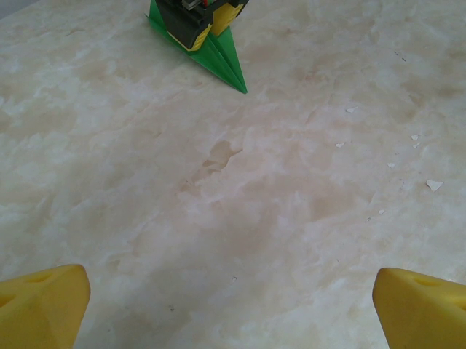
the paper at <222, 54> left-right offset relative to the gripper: left: 1 cm
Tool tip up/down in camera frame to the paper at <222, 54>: up
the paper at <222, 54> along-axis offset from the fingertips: 30 cm
